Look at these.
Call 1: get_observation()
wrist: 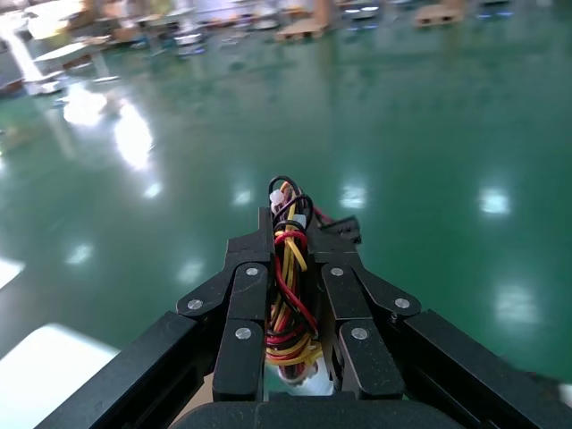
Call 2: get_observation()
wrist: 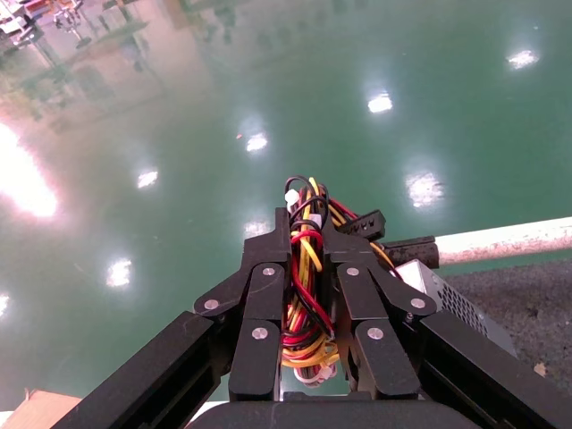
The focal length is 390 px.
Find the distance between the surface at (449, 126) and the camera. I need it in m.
Maybe 0.55 m.
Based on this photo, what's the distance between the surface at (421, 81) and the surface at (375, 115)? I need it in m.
Approximately 0.11 m.
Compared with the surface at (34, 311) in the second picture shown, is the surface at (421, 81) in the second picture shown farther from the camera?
Yep.
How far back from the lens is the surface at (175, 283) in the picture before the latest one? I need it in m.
1.78 m or so.
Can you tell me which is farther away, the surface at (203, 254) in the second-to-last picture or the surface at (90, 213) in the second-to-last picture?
Farther: the surface at (90, 213) in the second-to-last picture
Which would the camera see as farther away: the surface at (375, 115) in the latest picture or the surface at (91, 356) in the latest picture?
It would be the surface at (375, 115) in the latest picture.
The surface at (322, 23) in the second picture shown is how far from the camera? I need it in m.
Around 0.92 m.
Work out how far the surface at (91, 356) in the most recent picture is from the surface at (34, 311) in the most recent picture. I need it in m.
~0.14 m
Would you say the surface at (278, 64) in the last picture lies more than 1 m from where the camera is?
Nope.
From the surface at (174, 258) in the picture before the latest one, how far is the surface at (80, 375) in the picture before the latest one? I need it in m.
About 1.19 m, straight-line.
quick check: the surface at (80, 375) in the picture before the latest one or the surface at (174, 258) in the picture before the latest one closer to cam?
Pretty sure it's the surface at (80, 375) in the picture before the latest one.
